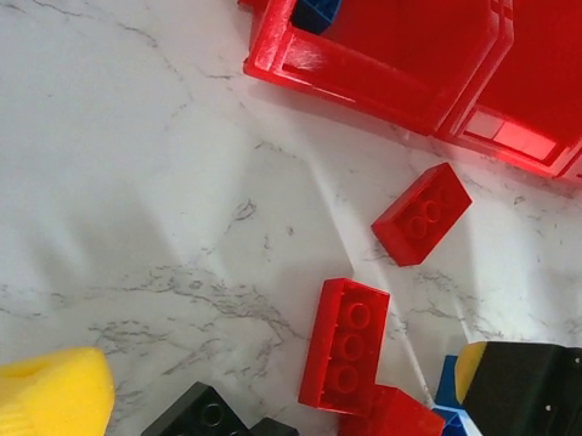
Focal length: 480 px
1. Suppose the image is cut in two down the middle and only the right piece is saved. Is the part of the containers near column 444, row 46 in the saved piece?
yes
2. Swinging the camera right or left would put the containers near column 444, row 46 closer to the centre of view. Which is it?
right
